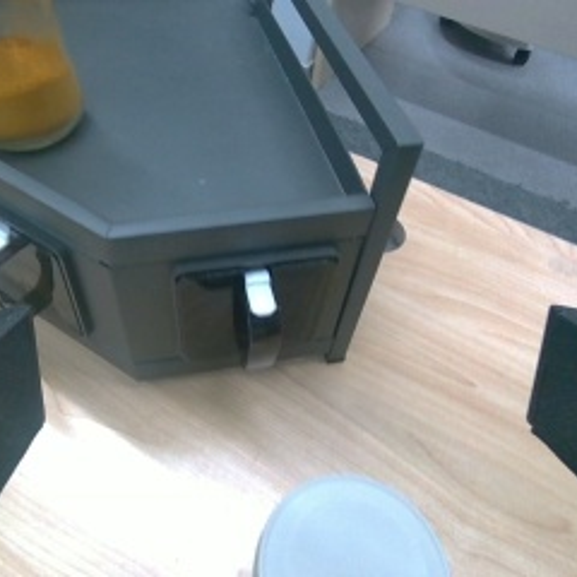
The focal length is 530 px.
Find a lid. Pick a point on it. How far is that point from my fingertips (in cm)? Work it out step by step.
Where the fingertips would meet: pixel (280, 319), depth ≈ 11.2 cm
Lid: pixel (344, 530), depth ≈ 14.3 cm
Ahead = object depth - fingertip depth = 14.3 - 11.2 = 3.1 cm
Right of the fingertips ≈ 2.0 cm
Down from the fingertips ≈ 5.9 cm
Distance = sqrt(ahead^2 + right^2 + down^2) = sqrt(3.1^2 + 2.0^2 + 5.9^2) = 7.0 cm
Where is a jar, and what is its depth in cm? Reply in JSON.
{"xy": [1, 37], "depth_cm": 22.0}
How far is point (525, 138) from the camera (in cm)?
148.1
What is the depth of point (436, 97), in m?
1.602
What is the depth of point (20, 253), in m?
0.257
